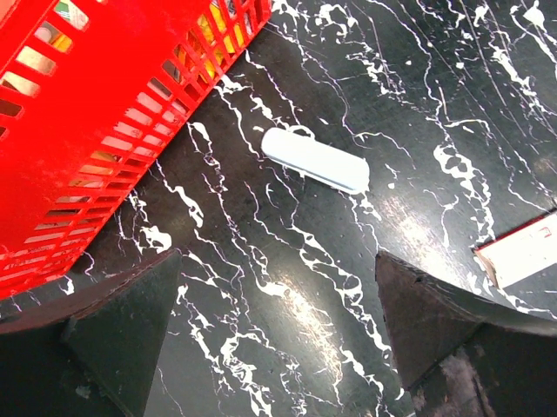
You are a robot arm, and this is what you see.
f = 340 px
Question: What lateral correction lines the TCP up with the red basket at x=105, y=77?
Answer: 0.116 metres left

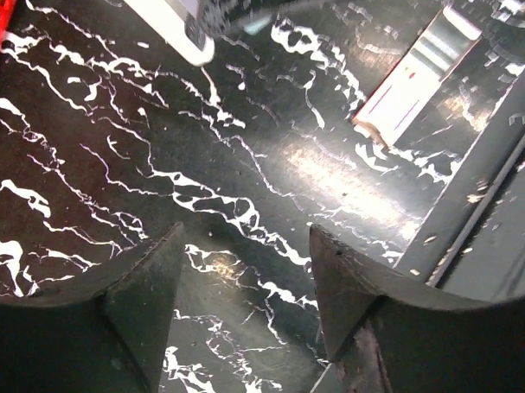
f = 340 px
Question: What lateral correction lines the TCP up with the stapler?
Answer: 0.023 metres left

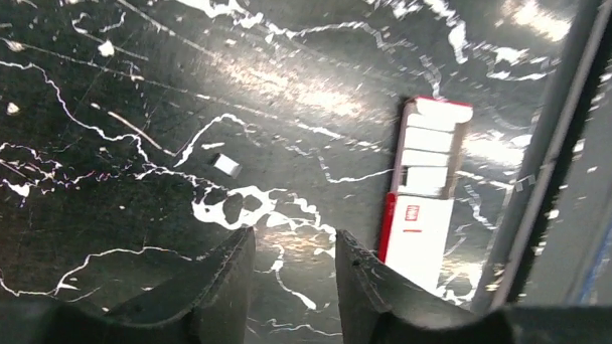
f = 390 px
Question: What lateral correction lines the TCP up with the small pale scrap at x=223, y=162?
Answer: 0.037 metres left

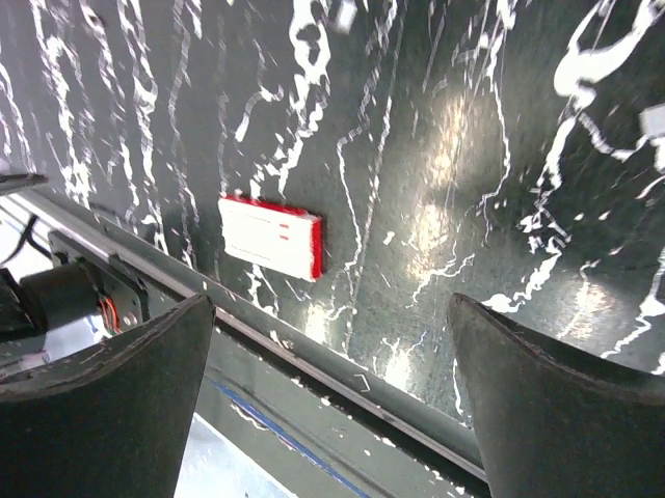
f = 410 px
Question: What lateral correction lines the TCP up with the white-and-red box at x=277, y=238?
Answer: 0.034 metres left

